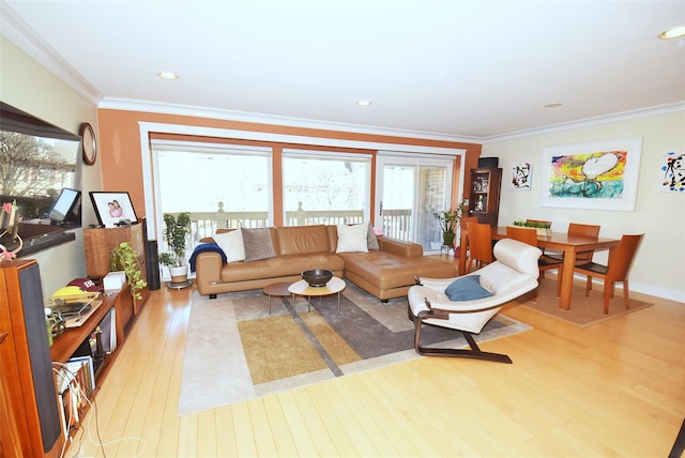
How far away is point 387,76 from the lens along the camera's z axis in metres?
2.91

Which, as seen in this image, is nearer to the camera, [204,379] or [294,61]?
[204,379]

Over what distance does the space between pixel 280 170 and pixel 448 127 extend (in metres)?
2.94

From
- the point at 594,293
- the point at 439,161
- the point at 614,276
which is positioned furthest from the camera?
the point at 439,161

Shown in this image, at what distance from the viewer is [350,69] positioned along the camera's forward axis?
2742 mm

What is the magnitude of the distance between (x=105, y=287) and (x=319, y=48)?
272cm

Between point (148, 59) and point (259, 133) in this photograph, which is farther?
point (259, 133)

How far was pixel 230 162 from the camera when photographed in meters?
4.69

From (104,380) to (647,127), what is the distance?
650cm

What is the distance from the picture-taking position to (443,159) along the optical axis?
6.23 metres

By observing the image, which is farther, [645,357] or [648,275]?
[648,275]

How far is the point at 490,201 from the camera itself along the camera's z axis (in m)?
5.96

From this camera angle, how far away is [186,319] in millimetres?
3172

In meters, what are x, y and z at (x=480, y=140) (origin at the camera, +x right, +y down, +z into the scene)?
(2.81, -1.80, 6.20)

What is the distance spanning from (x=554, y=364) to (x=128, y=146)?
16.9 feet

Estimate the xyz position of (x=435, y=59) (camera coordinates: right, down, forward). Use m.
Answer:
(0.77, -1.40, 2.51)

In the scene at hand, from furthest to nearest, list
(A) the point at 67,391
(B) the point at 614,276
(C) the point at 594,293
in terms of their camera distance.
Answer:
(C) the point at 594,293 → (B) the point at 614,276 → (A) the point at 67,391

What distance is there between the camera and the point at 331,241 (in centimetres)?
477

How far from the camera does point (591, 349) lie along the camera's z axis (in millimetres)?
2654

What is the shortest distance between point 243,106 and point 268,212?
1.67m

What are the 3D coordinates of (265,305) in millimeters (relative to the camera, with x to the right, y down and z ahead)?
(-899, 899, 3568)

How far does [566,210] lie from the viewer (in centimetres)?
497

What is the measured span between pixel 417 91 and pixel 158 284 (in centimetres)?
405
